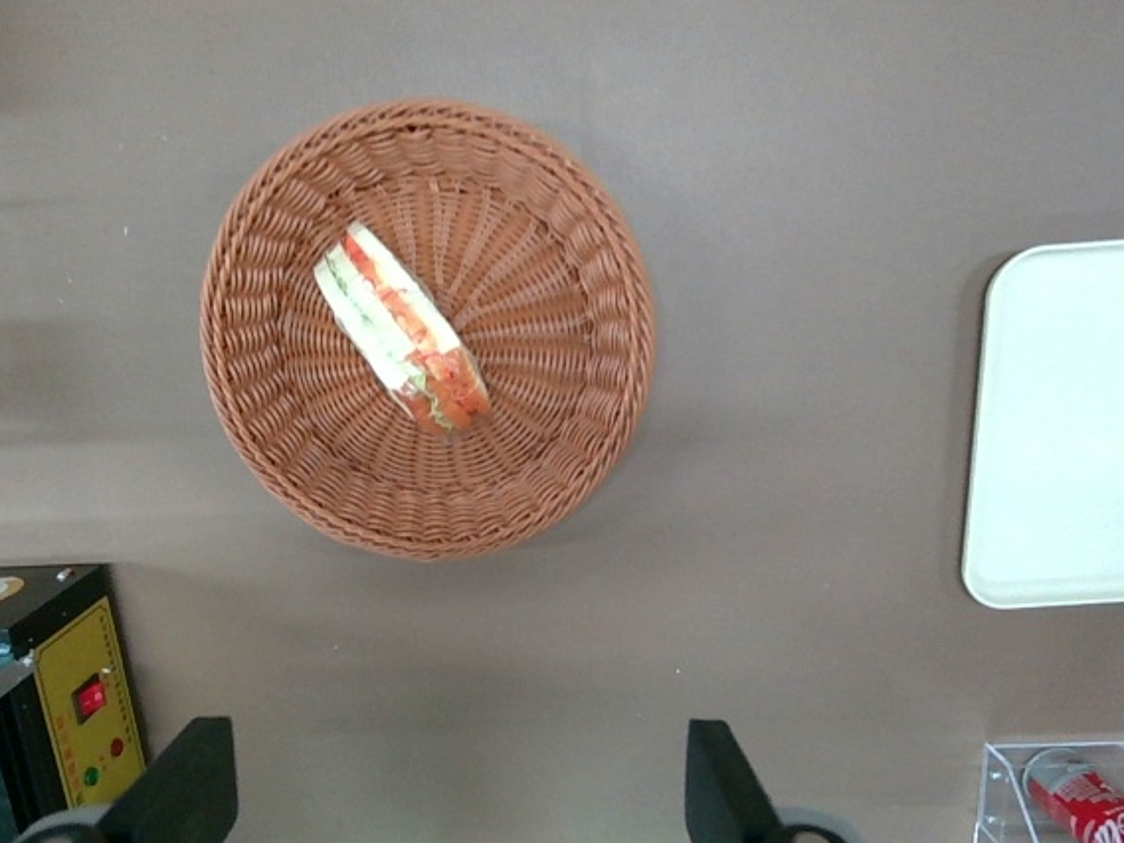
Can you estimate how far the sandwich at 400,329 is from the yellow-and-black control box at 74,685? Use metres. around 0.353 m
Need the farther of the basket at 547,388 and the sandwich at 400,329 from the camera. the basket
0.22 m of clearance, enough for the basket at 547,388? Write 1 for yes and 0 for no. 0
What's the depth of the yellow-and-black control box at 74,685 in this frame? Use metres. around 0.542 m
